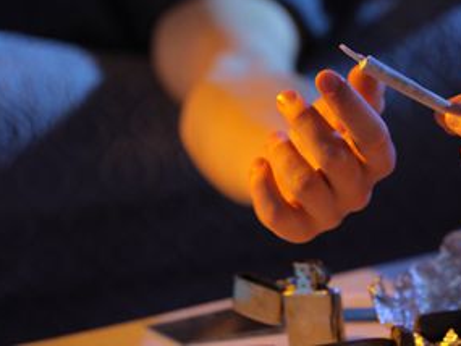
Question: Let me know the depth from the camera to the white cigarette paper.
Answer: roughly 87.2 cm

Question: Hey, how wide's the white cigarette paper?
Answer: roughly 0.8 cm

